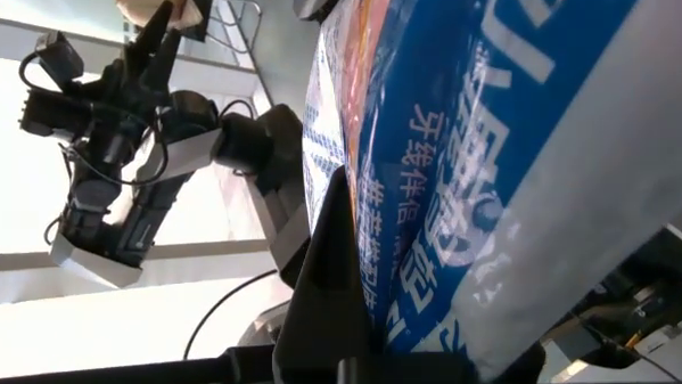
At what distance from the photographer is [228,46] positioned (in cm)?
317.0

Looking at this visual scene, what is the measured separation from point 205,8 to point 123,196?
2753 mm

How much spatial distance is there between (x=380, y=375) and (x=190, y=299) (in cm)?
193.1

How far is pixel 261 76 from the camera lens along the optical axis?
2.908 meters

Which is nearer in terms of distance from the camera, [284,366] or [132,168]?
[284,366]

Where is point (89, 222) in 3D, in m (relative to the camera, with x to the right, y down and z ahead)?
(-0.367, 0.045, 0.548)

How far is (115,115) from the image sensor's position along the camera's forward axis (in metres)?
0.461

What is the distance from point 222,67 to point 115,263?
8.335 feet

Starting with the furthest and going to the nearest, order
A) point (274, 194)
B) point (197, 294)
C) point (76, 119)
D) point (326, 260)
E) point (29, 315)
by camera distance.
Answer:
point (197, 294) → point (29, 315) → point (274, 194) → point (76, 119) → point (326, 260)

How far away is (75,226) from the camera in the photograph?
1.780 feet

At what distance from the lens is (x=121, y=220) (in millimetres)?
567

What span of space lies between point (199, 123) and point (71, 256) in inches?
11.12

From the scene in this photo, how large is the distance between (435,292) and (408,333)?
1.3 centimetres

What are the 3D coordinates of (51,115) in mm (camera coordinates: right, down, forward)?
(-335, -89, 437)

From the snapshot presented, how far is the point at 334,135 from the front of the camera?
0.373 feet

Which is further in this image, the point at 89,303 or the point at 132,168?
the point at 89,303

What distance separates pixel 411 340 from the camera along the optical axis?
0.224 feet

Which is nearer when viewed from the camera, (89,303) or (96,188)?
(96,188)

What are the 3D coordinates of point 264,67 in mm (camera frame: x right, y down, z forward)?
(-579, -948, 2865)

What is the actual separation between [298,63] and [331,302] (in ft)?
8.106

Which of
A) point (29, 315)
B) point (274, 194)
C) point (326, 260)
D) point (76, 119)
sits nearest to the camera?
point (326, 260)

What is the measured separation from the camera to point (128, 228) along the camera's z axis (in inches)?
22.62

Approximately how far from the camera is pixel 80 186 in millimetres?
500
